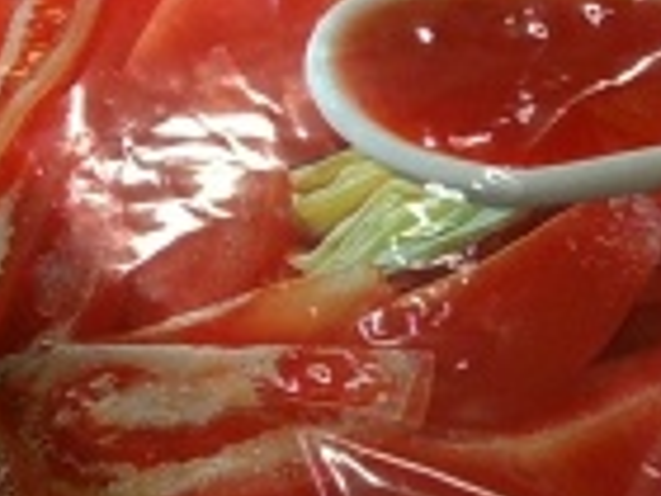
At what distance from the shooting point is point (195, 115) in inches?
3.58

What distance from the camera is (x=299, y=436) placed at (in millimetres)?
81

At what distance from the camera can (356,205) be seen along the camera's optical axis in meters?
0.09

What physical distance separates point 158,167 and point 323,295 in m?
0.02

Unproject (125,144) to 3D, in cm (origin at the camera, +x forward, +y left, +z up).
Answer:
(9.2, 1.9, 0.9)

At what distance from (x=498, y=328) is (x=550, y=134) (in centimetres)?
1.6

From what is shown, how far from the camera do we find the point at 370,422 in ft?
0.27

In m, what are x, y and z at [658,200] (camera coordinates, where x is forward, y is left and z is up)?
(0.083, -0.025, 0.004)

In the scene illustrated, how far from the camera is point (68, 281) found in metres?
0.09

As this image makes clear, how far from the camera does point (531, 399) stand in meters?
0.08

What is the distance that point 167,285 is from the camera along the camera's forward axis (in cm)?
8.8

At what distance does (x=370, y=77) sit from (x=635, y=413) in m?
0.03

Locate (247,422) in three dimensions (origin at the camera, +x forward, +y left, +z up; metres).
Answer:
(0.082, 0.007, -0.014)

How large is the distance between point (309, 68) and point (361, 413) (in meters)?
0.03

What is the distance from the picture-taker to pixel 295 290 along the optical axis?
0.281ft

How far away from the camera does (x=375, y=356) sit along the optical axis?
83 millimetres
